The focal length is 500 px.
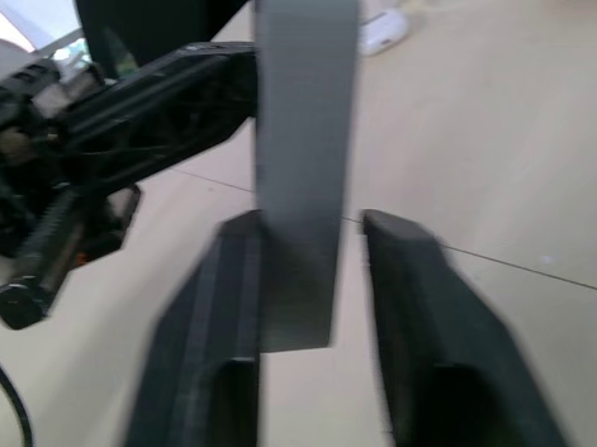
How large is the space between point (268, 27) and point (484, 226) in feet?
0.793

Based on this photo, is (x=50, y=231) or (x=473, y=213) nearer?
(x=50, y=231)

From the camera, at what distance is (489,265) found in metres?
0.276

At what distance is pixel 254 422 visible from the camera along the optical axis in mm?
70

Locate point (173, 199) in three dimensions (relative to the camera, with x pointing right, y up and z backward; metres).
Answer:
(-0.131, 0.025, -0.510)

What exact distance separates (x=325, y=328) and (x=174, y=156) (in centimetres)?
6.7

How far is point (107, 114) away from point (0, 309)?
0.188ft

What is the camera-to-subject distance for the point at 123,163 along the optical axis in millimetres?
141

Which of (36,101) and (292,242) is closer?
(292,242)

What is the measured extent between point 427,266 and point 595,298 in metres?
0.201

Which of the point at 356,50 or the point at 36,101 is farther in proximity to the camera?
the point at 36,101

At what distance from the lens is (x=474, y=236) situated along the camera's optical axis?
0.293 metres

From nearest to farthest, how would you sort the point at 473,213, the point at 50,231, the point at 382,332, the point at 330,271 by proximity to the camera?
1. the point at 382,332
2. the point at 330,271
3. the point at 50,231
4. the point at 473,213

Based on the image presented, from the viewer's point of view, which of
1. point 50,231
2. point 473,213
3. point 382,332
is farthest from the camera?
point 473,213

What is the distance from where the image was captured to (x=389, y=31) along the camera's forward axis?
0.499 m

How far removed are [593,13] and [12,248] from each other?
40.4 centimetres

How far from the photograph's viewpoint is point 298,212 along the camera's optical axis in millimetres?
96

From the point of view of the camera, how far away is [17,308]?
0.377 feet

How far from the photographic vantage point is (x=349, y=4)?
0.083 metres

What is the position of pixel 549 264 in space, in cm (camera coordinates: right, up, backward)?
(12.8, -2.1, -25.9)

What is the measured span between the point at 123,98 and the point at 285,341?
7.9 centimetres

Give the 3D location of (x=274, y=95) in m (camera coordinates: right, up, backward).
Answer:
(-0.004, 0.023, -0.088)

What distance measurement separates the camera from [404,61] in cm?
46.3
